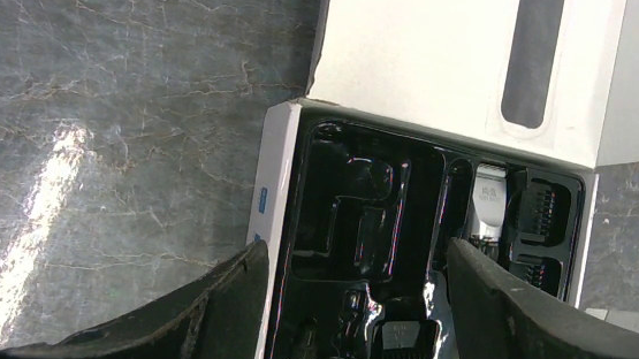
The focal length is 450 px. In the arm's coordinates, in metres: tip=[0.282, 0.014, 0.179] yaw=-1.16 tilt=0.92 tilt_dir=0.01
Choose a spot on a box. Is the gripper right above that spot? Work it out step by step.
Box: pixel (529, 36)
Where the gripper would land: (263, 215)
Offset right in the image ≈ 0.190 m
Offset up in the image ≈ 0.120 m
Image right, in the arm's axes = (cos(yaw), sin(yaw)) = (cos(-1.16), sin(-1.16)) = (0.399, -0.917)
Image up, in the arm's axes = (-sin(yaw), cos(yaw)) = (0.917, 0.399)
Move = offset right × image right + offset up × image up = 0.190 × (0.399, -0.917) + 0.120 × (0.917, 0.399) = (0.186, -0.126) m
New position = tip + move = (0.282, 0.014) + (0.186, -0.126) = (0.468, -0.112) m
Length of the move = √(0.186² + (-0.126)²) = 0.225 m
Lined up (within 0.02 m)? 0.225 ≥ 0.02, so no
